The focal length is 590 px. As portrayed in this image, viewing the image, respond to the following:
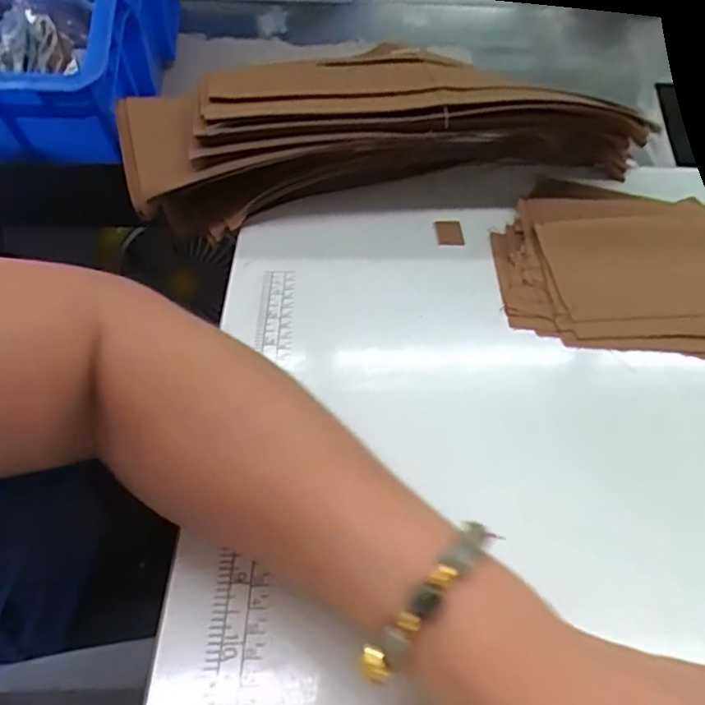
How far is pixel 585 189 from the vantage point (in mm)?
517

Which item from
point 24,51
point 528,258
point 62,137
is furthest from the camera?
point 24,51

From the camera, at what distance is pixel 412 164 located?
1.577 feet

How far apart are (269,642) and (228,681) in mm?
21

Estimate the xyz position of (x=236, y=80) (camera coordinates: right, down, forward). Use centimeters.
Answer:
(-8.4, -19.7, 42.5)

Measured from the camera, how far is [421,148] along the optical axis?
1.509 ft

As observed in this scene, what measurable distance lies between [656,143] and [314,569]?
0.723 m

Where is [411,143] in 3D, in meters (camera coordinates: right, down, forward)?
(0.045, -0.159, 0.446)

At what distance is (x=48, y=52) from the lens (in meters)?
0.588

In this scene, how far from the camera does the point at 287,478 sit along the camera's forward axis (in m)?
0.216

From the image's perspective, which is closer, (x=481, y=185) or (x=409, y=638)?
(x=409, y=638)

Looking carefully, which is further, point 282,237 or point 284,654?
point 282,237

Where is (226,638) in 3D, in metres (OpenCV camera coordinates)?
(-0.052, 0.118, 0.242)

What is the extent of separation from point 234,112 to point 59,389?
26.8cm

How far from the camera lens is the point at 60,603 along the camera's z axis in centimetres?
85.3

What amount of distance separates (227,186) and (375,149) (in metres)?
0.115

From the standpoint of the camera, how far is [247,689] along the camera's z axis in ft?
0.749

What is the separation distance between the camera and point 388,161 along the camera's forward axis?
459 millimetres

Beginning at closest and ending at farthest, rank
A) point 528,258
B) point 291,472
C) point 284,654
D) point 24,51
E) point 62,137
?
point 291,472, point 284,654, point 528,258, point 62,137, point 24,51

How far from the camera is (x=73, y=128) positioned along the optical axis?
19.96 inches

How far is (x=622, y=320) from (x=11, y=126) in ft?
1.672

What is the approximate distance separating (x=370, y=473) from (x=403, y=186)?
0.330 meters

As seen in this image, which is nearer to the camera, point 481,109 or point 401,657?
point 401,657
